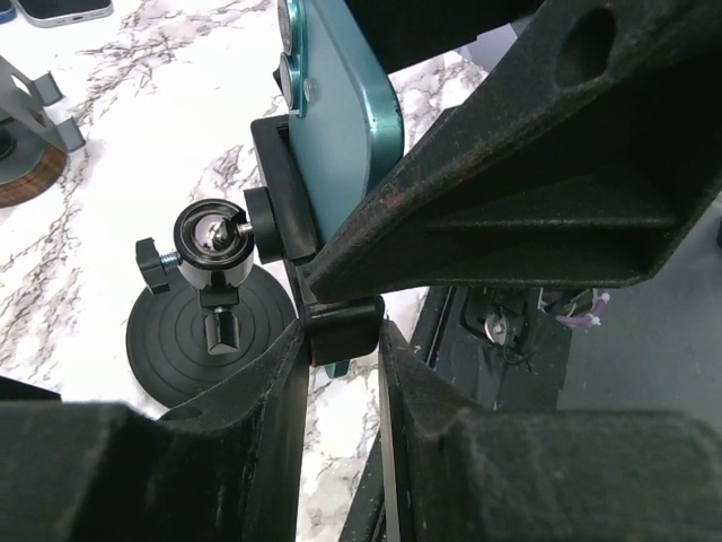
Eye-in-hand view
Who's farther from the camera here, the teal phone near x=339, y=124 or the ball joint near x=214, y=244?
Answer:
ball joint
Could you check if the surface at x=102, y=102 is closer to the camera than 30 inches? Return a boolean.
Answer:
true
I need to know if the surface at x=272, y=189 is closer than 10 inches to the camera. Return a boolean.
Answer:
true
